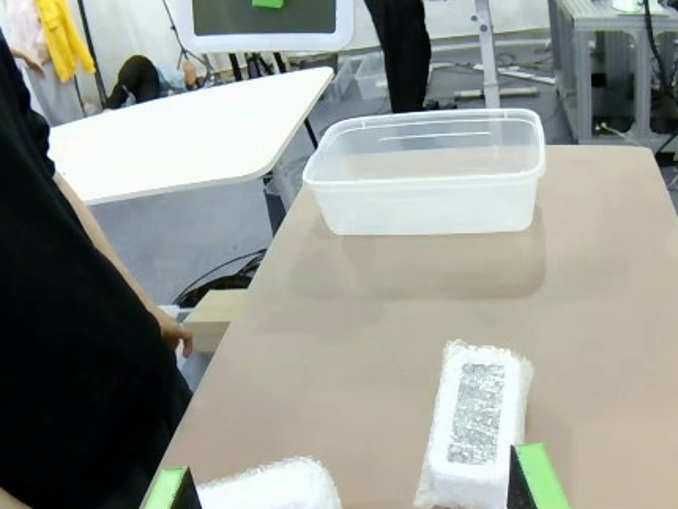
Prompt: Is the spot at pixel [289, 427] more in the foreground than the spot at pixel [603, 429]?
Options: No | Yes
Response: No

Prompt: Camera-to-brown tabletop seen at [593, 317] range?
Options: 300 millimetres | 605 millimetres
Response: 605 millimetres

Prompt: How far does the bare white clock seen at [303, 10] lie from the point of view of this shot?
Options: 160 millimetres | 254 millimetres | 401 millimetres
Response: 401 millimetres

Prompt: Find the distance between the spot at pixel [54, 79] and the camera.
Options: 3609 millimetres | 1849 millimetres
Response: 3609 millimetres

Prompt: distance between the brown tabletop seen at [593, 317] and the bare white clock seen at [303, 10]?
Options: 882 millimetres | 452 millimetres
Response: 452 millimetres

